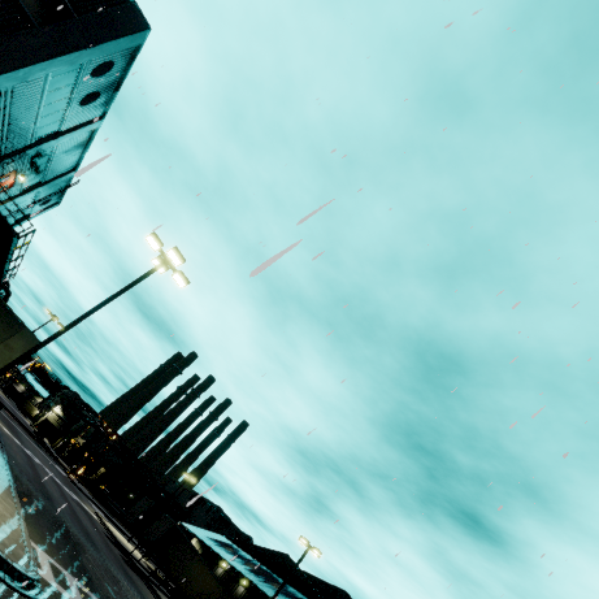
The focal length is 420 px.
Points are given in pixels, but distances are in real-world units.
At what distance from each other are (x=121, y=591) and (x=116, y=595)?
222 cm

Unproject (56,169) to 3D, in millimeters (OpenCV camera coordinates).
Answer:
(-16135, -8325, 28288)

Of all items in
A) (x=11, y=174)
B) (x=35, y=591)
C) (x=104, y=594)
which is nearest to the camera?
(x=35, y=591)

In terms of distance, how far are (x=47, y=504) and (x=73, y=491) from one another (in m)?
26.9

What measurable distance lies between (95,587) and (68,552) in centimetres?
224

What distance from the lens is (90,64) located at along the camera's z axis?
18.1 metres

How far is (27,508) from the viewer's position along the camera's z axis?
687 inches

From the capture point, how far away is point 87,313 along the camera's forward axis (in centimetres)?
1503

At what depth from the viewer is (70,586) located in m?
12.9

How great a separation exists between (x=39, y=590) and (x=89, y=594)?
5207 millimetres

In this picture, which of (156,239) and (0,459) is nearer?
(156,239)

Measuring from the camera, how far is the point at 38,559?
40.8ft

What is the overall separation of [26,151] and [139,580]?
29712 millimetres

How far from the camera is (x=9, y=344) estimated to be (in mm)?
19900

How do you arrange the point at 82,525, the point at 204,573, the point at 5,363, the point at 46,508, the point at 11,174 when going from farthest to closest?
the point at 204,573
the point at 82,525
the point at 11,174
the point at 46,508
the point at 5,363

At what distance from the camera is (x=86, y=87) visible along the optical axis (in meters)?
19.9

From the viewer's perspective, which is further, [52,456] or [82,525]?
[52,456]

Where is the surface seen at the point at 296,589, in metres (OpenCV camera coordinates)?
(-0.33, 29.39, 38.88)

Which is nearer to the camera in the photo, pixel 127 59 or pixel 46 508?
pixel 127 59

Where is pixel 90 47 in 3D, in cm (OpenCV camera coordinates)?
(-781, -918, 1641)

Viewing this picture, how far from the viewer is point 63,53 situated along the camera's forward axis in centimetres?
1575

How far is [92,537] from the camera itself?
2725 centimetres

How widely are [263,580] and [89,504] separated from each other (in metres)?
25.1
